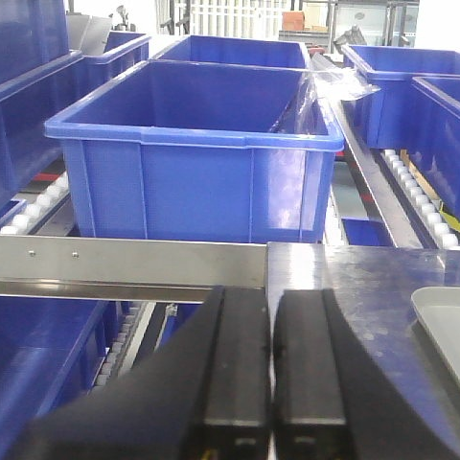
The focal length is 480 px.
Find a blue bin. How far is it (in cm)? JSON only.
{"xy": [173, 153], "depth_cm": 56.0}
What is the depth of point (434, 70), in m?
1.379
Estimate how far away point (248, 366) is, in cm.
8.7
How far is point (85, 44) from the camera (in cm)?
123.7
